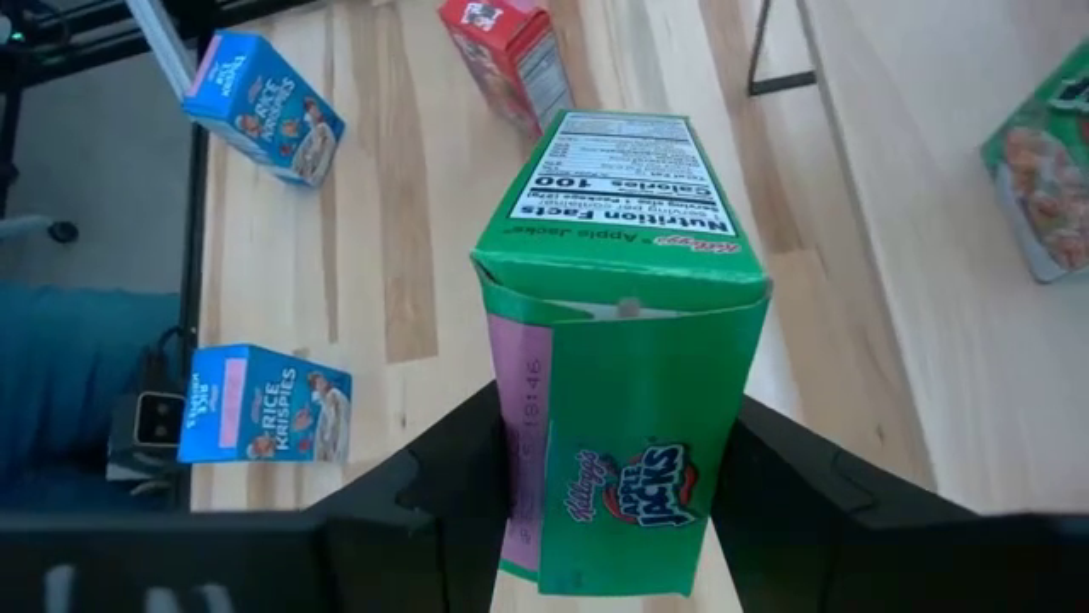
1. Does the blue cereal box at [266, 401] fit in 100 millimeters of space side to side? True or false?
True
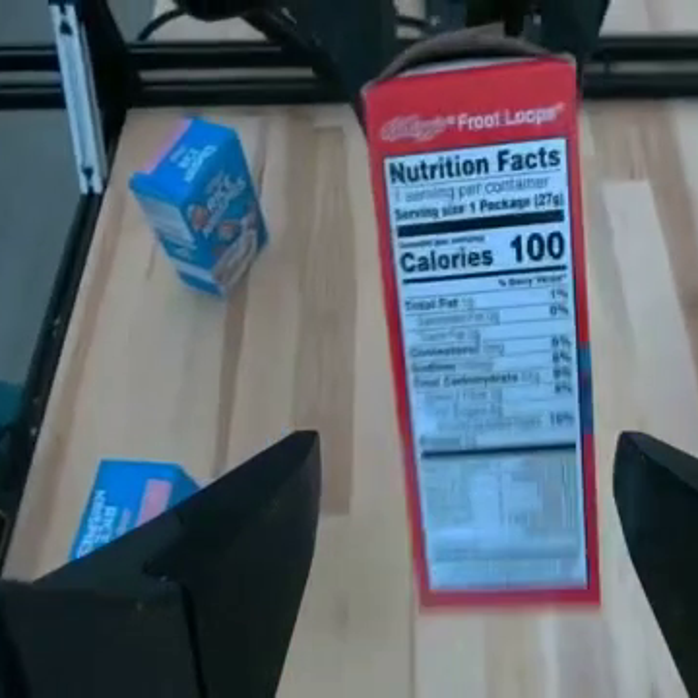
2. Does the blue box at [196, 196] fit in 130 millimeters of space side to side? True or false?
True
